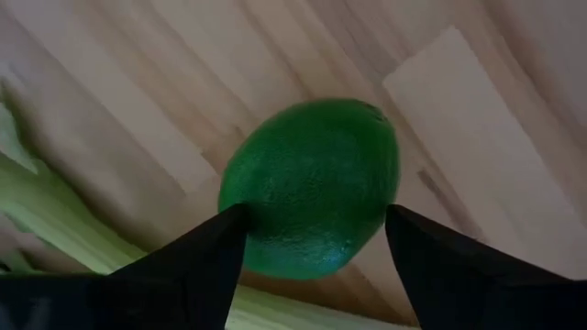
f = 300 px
(1) Pick the nearer of the lime at (x=311, y=187) and the surface at (x=445, y=146).
Solution: Pretty sure it's the lime at (x=311, y=187).
(2) Of the two, the surface at (x=421, y=50) and the surface at (x=94, y=184), which is closest to the camera?
Solution: Should be the surface at (x=421, y=50).
(3) What's the distance from my viewpoint to the surface at (x=456, y=280)?
Solution: Somewhere near 3 inches.
(4) Estimate the camera's range to the surface at (x=238, y=220).
Solution: The camera is 4 inches from the surface at (x=238, y=220).
(5) How far do you reckon the surface at (x=238, y=220) is from the lime at (x=311, y=187)?
Solution: About 1 inch, straight-line.
(6) i need the depth for the surface at (x=190, y=111)
Solution: 6 inches from the camera.
